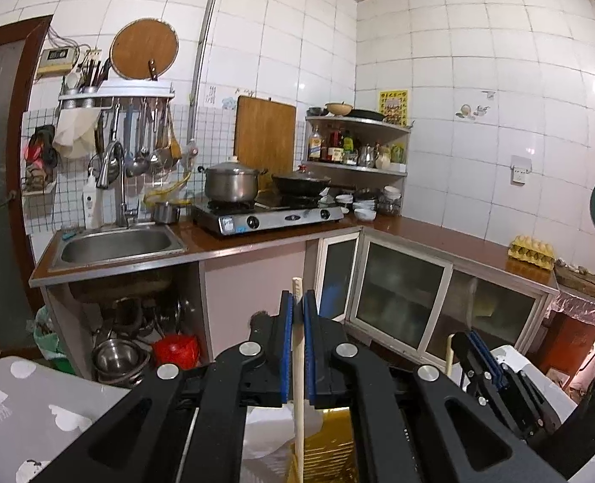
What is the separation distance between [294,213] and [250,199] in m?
0.209

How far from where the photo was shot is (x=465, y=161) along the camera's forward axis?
4.564 feet

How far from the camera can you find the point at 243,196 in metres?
1.112

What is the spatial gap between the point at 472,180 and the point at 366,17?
5.526 ft

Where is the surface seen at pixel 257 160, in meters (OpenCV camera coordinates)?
(-0.243, -0.487, 1.520)

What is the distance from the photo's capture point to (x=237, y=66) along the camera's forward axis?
1259 millimetres

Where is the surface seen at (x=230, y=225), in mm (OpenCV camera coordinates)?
(-254, -62, 978)

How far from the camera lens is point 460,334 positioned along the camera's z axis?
170 millimetres

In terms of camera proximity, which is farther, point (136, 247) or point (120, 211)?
point (120, 211)

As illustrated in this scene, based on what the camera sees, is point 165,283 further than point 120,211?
No

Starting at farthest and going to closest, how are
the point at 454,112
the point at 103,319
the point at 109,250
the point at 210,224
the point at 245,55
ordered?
the point at 454,112 > the point at 245,55 > the point at 103,319 > the point at 210,224 > the point at 109,250

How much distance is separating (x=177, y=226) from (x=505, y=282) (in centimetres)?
148.3

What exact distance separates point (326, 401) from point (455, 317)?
4.403 ft

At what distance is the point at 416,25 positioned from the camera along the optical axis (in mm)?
1344

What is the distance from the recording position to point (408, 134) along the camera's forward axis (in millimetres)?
1671

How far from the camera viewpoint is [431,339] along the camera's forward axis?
47.13 inches

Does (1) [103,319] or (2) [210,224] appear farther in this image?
(1) [103,319]

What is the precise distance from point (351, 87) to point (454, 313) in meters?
1.853

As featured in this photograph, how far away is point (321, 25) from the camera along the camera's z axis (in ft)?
4.957

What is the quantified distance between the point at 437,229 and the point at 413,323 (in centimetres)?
62.4

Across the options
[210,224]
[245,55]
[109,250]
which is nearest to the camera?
[109,250]

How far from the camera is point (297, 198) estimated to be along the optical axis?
1352 millimetres

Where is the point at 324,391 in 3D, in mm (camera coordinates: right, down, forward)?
(8, 43, 66)
